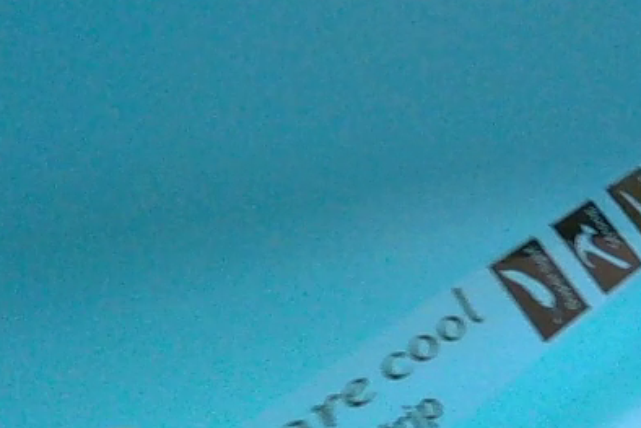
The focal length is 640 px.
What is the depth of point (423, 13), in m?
0.226
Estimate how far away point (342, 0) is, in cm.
21.8
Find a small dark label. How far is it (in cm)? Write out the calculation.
Position in the image: (532, 279)
Edge pixels: (512, 251), (567, 325)
Span in pixels = √((567 - 512)² + (325 - 251)²) = 92 px
True span ≈ 2.7 cm
Depth = focal length × true span / span in pixels = 640 × 2.7 / 92 = 18.8 cm
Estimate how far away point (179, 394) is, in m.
0.153
